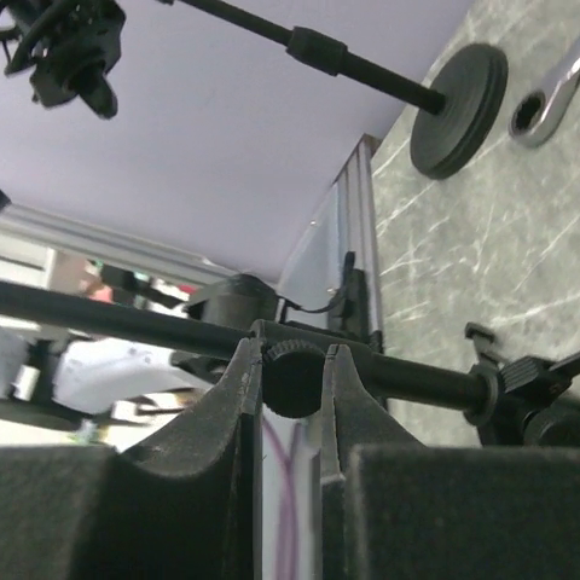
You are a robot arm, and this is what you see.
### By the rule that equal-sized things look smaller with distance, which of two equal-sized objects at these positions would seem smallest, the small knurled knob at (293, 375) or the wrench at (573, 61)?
The wrench

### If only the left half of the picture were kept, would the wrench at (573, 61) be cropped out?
Yes

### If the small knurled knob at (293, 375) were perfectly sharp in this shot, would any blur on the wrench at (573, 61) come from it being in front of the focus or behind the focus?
Behind the focus

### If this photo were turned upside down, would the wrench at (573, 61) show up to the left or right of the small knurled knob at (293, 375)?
Left

